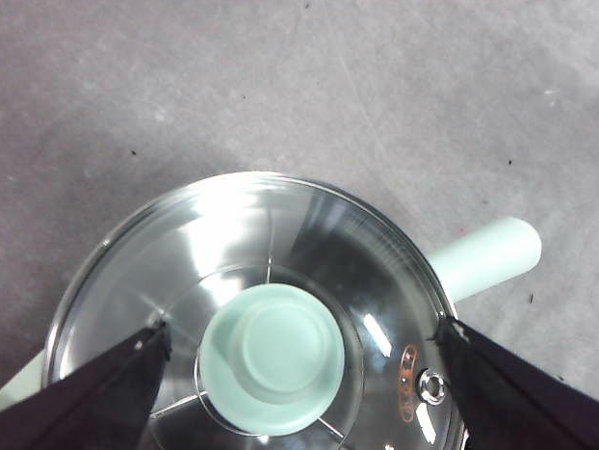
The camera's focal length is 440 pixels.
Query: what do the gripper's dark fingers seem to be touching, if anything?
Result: a clear glass lid
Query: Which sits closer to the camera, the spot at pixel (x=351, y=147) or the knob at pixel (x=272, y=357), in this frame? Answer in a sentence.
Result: Between the spot at pixel (x=351, y=147) and the knob at pixel (x=272, y=357), the one more in the foreground is the knob at pixel (x=272, y=357).
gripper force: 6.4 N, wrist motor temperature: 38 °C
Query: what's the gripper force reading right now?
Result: the gripper force is reading 6.4 N.
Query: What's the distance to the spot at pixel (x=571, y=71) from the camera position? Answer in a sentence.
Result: The depth at the spot at pixel (x=571, y=71) is 453 mm.
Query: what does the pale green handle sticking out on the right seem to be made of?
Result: plastic, by the look of it
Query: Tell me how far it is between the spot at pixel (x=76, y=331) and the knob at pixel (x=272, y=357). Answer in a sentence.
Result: Going straight from the spot at pixel (x=76, y=331) to the knob at pixel (x=272, y=357) covers 79 mm.
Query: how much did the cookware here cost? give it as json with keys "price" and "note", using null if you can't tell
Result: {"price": null, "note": "can't tell the price from a photo"}
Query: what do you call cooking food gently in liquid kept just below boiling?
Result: simmering
